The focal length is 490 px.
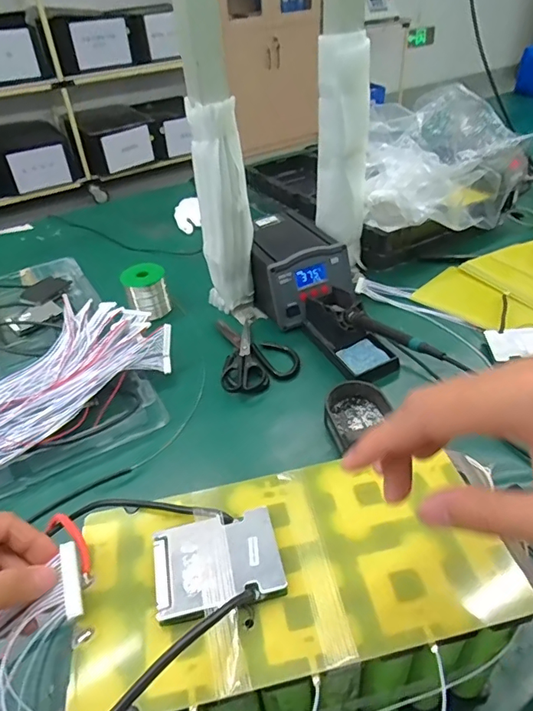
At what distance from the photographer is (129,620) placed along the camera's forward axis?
11.98 inches

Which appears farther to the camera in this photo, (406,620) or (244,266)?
(244,266)

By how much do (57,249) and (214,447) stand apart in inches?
27.15

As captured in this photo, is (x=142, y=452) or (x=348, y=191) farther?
(x=348, y=191)

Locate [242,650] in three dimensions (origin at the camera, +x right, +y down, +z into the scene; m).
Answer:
(-0.014, 0.169, 0.283)

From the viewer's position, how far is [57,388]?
1.997 feet

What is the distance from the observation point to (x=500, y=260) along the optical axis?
0.853 meters

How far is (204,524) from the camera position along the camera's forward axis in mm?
338

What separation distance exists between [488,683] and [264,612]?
0.700 ft

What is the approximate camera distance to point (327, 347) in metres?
0.688

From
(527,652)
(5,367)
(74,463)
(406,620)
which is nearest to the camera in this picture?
(406,620)

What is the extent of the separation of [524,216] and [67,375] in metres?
0.929

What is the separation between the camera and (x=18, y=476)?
22.14 inches

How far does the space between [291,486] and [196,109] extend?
48.2 cm

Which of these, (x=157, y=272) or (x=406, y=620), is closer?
(x=406, y=620)

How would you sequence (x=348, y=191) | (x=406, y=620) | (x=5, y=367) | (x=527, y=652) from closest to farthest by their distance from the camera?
(x=406, y=620) < (x=527, y=652) < (x=5, y=367) < (x=348, y=191)

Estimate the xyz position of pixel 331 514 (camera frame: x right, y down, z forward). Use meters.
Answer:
(0.046, 0.112, 0.348)

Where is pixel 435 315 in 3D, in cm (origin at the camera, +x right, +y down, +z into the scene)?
(25.4, -6.0, 74.3)

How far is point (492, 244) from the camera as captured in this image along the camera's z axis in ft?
3.055

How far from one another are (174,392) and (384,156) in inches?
22.02

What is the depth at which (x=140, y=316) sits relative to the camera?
73.4 cm

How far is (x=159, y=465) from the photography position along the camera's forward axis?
0.587 m

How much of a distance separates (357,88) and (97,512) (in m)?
0.645
